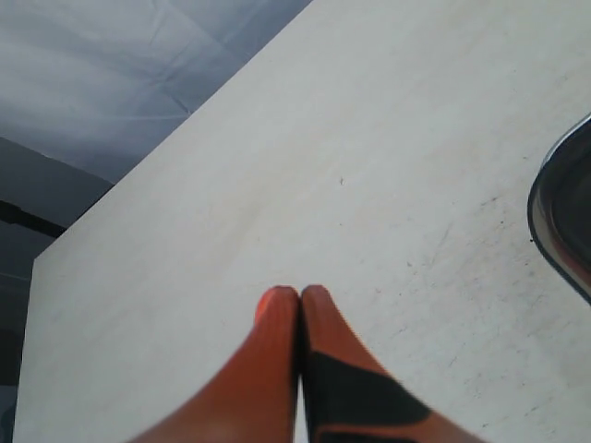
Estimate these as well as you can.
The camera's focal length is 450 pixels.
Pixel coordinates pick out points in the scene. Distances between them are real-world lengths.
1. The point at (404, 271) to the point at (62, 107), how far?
Just about 505 millimeters.
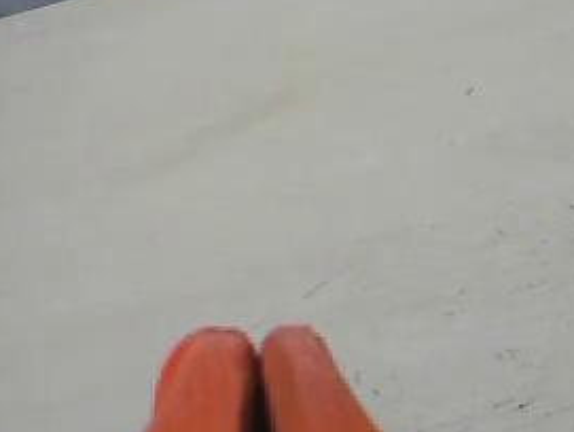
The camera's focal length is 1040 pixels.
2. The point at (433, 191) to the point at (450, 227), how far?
Just about 25 millimeters.
